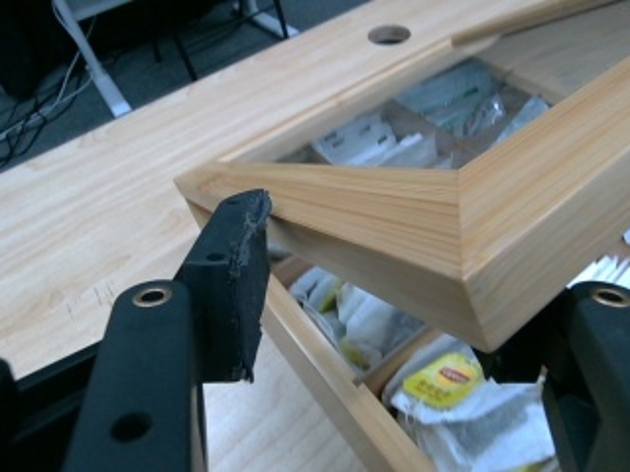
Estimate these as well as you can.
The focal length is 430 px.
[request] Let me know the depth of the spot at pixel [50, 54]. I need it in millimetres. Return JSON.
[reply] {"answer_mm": 1849}
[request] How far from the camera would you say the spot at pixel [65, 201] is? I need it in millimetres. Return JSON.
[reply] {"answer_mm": 376}
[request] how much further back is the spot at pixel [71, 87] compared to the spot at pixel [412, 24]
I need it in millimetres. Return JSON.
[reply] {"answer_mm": 1307}
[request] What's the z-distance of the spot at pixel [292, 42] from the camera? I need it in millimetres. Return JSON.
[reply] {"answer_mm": 512}
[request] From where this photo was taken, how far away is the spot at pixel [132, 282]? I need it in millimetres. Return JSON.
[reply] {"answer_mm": 311}
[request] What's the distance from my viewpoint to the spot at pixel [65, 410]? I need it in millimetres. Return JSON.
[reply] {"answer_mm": 65}
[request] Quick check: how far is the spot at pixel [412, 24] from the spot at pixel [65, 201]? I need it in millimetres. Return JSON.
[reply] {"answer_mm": 422}
